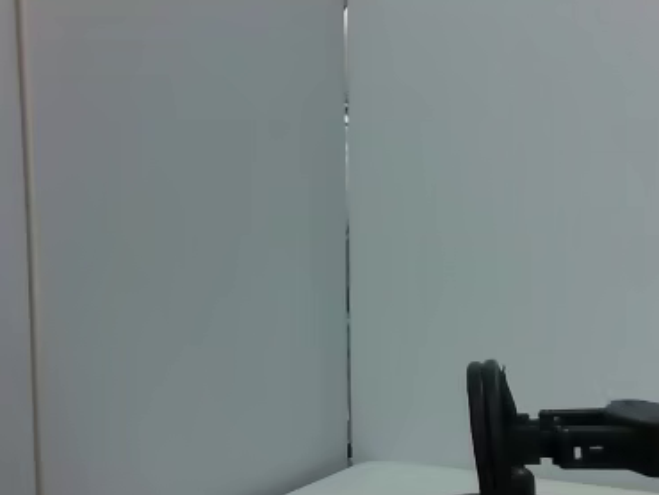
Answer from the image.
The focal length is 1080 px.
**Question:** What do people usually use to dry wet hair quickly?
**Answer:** A hair dryer

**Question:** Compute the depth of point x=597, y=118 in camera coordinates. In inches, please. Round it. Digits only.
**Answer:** 35

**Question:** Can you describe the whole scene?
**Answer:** Two large pale grey panels meet at a narrow gap near the middle, and a thin beige strip runs down the left side. A white surface shows along the bottom. A black device with upright rounded pads reaches in from the lower right.

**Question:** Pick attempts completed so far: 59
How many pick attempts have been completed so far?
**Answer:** So far, 59 pick attempts have been completed.

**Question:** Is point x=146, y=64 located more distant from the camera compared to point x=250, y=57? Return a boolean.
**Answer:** False

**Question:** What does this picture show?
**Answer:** It shows pale upright panels with a narrow gap between them, a bit of white surface below, and a black mechanical part at the lower right.

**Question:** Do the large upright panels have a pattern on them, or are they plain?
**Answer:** Plain, with no pattern

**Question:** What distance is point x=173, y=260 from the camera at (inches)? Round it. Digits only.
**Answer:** 30

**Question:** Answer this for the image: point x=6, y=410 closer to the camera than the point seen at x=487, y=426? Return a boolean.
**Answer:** False

